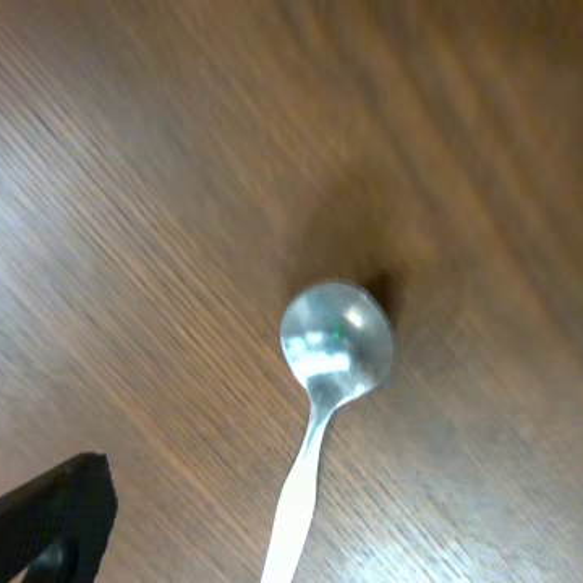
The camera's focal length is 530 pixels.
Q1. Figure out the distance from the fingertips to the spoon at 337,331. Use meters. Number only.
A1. 0.032

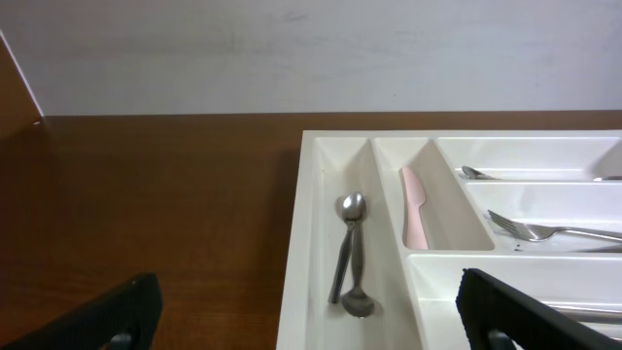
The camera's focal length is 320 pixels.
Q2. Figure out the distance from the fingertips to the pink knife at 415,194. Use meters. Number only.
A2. 0.315

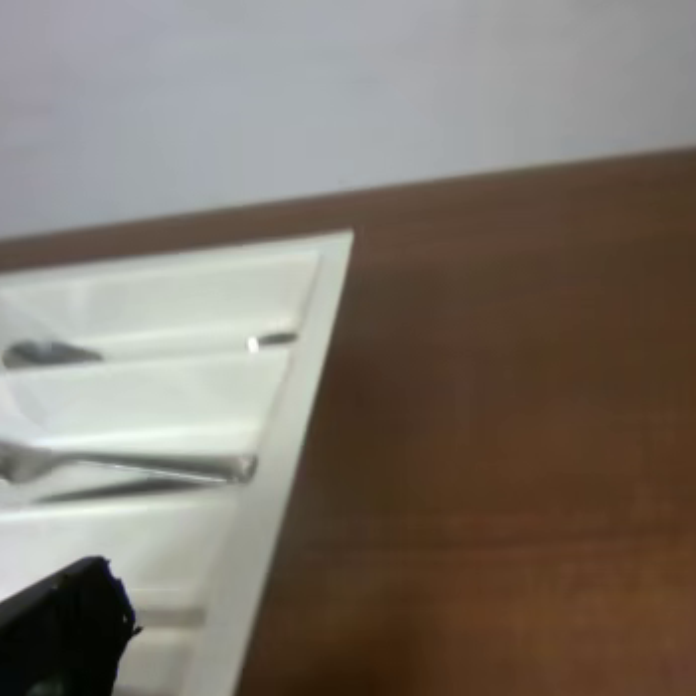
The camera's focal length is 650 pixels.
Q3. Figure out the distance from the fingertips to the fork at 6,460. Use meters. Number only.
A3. 0.405

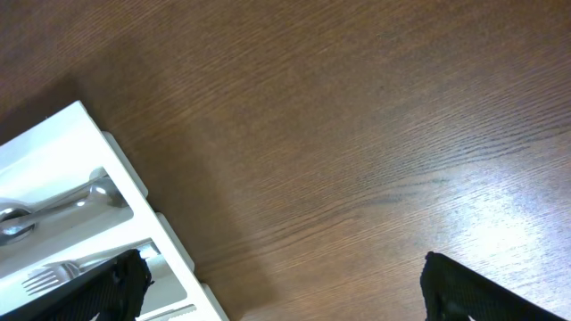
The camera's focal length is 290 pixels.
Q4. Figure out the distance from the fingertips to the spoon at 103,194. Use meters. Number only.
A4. 0.330

